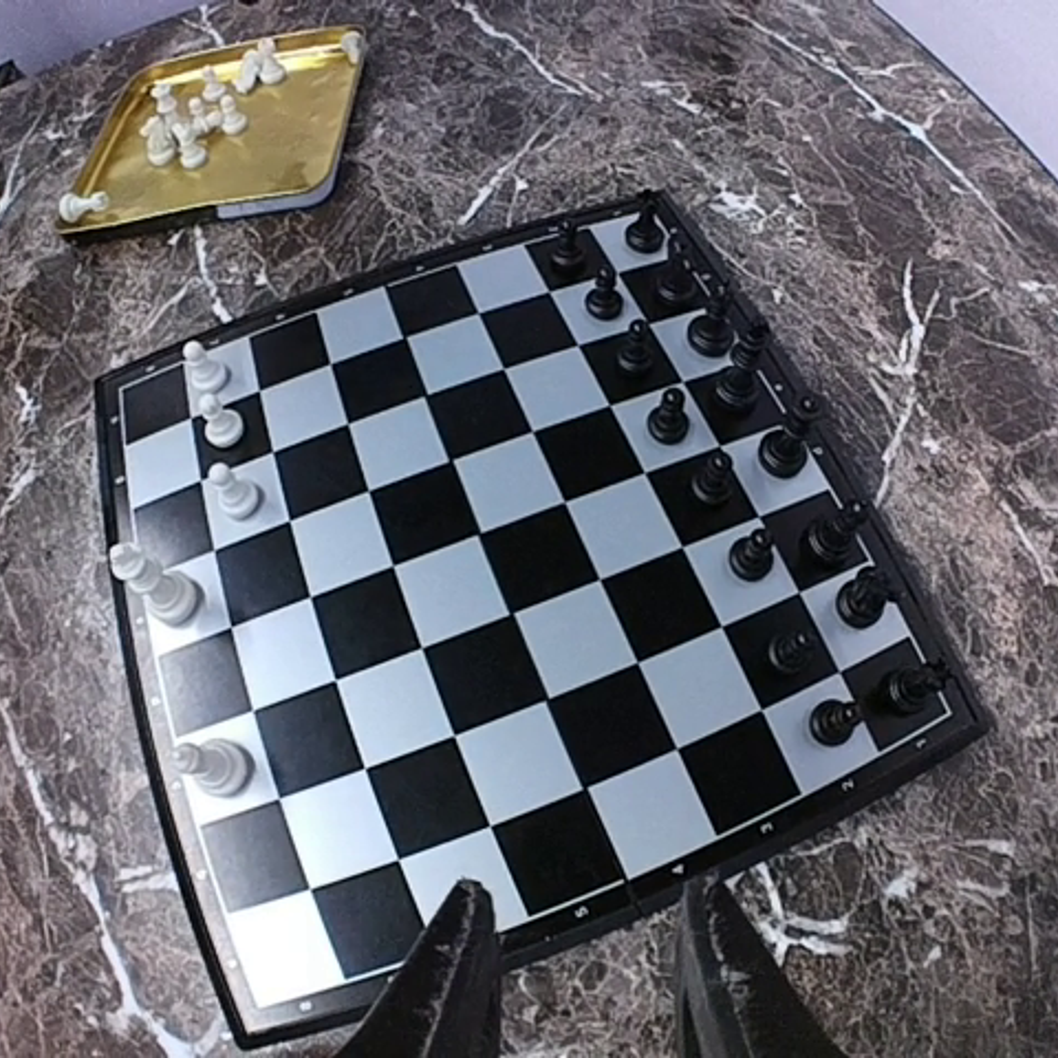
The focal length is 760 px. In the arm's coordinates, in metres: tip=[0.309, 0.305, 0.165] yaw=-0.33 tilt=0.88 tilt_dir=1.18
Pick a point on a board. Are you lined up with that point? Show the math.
Board: at (477, 640)
Spot straight below the gripper: (562, 884)
Offset right in the image ~ -0.029 m
Offset up in the image ~ 0.079 m
Image right, in the arm's axes = (cos(yaw), sin(yaw)) = (cos(-0.33), sin(-0.33)) = (0.946, -0.324)
Image up, in the arm's axes = (-sin(yaw), cos(yaw)) = (0.324, 0.946)
Move = offset right * image right + offset up * image up = -0.029 * (0.946, -0.324) + 0.079 * (0.324, 0.946) = (-0.002, 0.084) m
Goal = tip + move = (0.309, 0.305) + (-0.002, 0.084) = (0.307, 0.389) m
Distance to move = sqrt((-0.002)**2 + 0.084**2) = 0.084 m
Lined up (within 0.02 m)? 0.084 >= 0.02, so no
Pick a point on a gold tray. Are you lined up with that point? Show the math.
Gold tray: at (270, 166)
Spot straight below the gripper: (562, 884)
Offset right in the image ~ -0.167 m
Offset up in the image ~ 0.346 m
Image right, in the arm's axes = (cos(yaw), sin(yaw)) = (cos(-0.33), sin(-0.33)) = (0.946, -0.324)
Image up, in the arm's axes = (-sin(yaw), cos(yaw)) = (0.324, 0.946)
Move = offset right * image right + offset up * image up = -0.167 * (0.946, -0.324) + 0.346 * (0.324, 0.946) = (-0.046, 0.381) m
Goal = tip + move = (0.309, 0.305) + (-0.046, 0.381) = (0.263, 0.686) m
Distance to move = sqrt((-0.046)**2 + 0.381**2) = 0.384 m
Lined up (within 0.02 m)? 0.384 >= 0.02, so no
